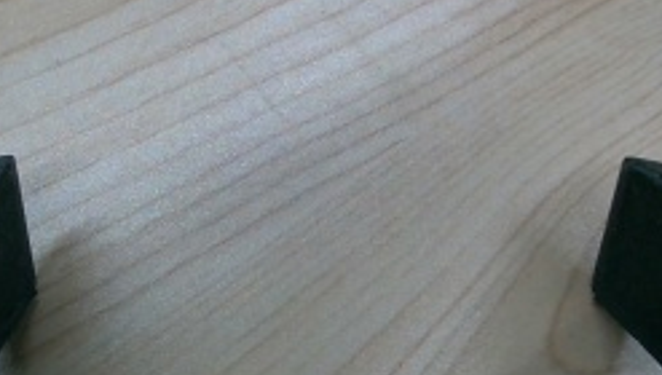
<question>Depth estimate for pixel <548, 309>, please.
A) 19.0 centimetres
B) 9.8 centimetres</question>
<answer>B</answer>
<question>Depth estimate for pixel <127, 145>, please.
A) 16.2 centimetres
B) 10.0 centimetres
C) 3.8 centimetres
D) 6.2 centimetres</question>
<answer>B</answer>
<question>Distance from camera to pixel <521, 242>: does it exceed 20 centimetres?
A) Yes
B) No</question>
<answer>B</answer>
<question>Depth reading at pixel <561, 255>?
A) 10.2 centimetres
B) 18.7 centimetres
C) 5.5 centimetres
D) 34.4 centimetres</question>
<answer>A</answer>
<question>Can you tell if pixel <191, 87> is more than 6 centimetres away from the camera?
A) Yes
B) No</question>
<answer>A</answer>
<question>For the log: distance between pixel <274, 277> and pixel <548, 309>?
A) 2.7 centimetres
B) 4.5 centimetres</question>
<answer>B</answer>
